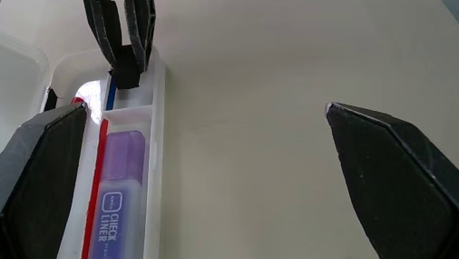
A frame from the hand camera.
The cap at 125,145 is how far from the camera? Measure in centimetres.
23 centimetres
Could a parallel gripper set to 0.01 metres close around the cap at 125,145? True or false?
false
